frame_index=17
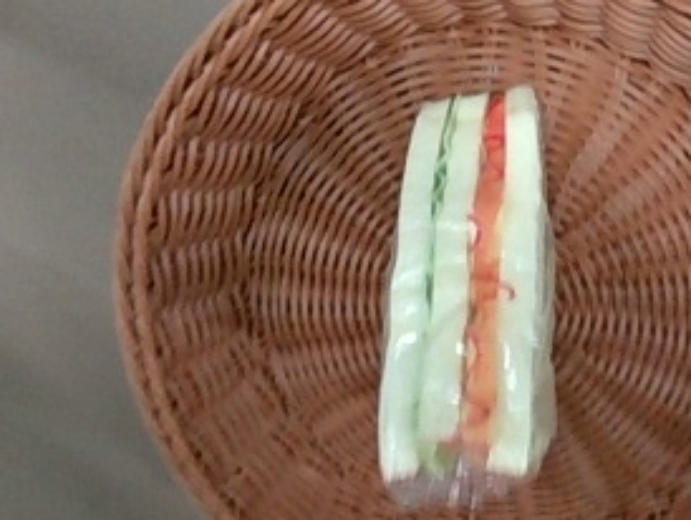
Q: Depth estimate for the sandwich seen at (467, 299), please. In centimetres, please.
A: 32 cm
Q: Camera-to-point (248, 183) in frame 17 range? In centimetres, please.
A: 42 cm
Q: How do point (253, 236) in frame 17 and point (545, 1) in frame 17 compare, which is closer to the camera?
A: point (545, 1) in frame 17
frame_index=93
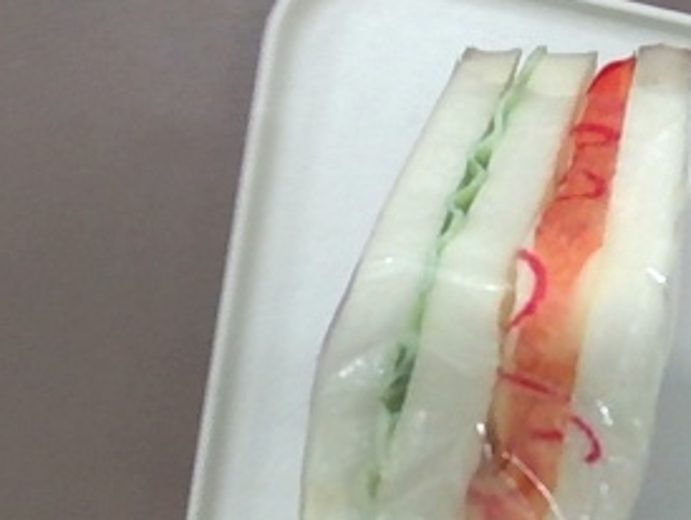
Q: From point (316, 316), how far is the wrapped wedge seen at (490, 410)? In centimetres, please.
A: 19 cm
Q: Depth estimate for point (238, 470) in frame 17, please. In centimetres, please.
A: 42 cm
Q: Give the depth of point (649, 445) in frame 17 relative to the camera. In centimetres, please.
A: 40 cm
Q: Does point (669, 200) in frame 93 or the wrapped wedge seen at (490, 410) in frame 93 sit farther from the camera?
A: point (669, 200) in frame 93
